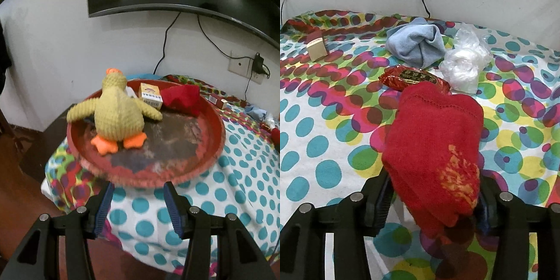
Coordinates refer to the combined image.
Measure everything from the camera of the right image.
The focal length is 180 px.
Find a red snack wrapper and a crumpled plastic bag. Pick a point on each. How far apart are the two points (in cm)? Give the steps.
Red snack wrapper: pixel (413, 77), depth ~ 16.3 cm
Crumpled plastic bag: pixel (466, 61), depth ~ 16.2 cm
Gap across the image ~ 5.2 cm
Depth gap = 16.3 - 16.2 = 0.1 cm
Straight-line distance = sqrt(gap across the image**2 + depth gap**2) = sqrt(5.2**2 + 0.1**2) = 5.2 cm
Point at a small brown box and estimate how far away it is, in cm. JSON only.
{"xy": [316, 47], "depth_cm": 21.6}
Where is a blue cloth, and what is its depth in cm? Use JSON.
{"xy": [416, 44], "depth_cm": 17.8}
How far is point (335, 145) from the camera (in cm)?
14.0
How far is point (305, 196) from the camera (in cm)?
10.9
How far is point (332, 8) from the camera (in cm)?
28.9
